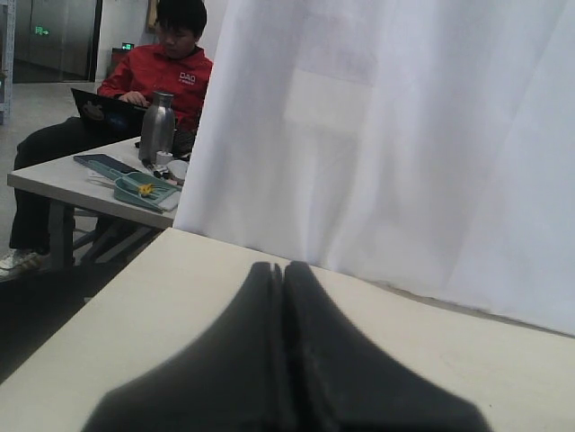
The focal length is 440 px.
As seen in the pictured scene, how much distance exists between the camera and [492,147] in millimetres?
588

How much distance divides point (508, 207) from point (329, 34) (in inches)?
13.23

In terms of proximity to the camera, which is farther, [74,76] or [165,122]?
[74,76]

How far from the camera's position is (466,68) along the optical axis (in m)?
0.57

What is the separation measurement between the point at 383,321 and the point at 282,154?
26.5 centimetres

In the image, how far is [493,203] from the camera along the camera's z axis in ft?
2.00

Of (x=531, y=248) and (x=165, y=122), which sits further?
(x=165, y=122)

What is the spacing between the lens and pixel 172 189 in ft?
2.78

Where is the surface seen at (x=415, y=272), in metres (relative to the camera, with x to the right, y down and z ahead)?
(0.192, 0.112, 0.654)

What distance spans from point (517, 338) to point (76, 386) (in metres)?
0.56

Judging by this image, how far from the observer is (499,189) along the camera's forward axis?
0.60 metres

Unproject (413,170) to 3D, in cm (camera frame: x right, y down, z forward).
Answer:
(17.7, -3.5, 61.0)

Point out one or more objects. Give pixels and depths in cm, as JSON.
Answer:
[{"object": "steel bottle", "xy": [157, 127], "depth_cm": 99.1}]

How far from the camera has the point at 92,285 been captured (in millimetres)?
554

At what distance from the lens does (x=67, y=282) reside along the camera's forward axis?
1.832ft

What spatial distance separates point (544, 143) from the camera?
0.58 meters

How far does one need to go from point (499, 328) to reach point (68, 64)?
4934 mm

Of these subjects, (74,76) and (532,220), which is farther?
(74,76)
